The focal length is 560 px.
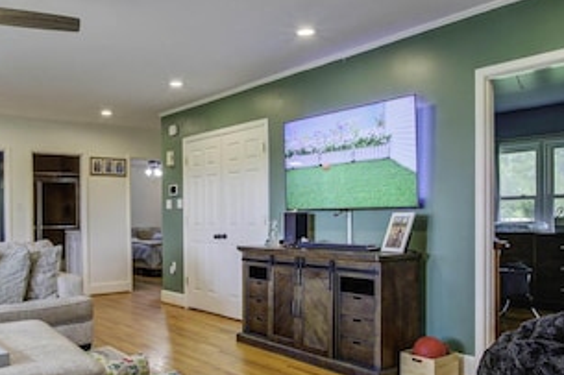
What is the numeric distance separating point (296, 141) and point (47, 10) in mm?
2306

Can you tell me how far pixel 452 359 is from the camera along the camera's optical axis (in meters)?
3.72

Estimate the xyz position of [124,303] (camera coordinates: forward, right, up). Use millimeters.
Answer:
(6961, -2007, -1483)

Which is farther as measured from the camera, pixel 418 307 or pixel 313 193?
pixel 313 193

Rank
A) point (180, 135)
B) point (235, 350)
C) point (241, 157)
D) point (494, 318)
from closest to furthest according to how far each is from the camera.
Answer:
point (494, 318) < point (235, 350) < point (241, 157) < point (180, 135)

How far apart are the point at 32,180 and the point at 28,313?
384 cm

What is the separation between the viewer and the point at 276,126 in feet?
18.2

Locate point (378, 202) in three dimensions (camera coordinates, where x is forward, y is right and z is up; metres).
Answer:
(4.41, 0.73, -0.12)

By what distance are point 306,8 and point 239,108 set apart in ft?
7.67

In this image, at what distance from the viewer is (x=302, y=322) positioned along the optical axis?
4.26 m

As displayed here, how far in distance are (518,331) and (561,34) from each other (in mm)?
2008

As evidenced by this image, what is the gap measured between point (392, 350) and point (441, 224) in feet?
3.12

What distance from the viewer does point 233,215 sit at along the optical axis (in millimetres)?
6039

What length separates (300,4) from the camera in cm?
374

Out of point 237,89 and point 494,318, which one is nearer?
point 494,318

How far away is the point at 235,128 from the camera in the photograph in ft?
19.8

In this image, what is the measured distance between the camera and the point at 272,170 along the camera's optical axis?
218 inches

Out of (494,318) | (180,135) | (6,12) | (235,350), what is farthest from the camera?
(180,135)

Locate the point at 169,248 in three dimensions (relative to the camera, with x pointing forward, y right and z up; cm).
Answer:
(716, -147, -79)

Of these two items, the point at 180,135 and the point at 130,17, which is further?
the point at 180,135

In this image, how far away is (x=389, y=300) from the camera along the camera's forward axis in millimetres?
3793

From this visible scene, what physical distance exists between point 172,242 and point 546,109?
4800mm

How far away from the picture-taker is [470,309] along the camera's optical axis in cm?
384
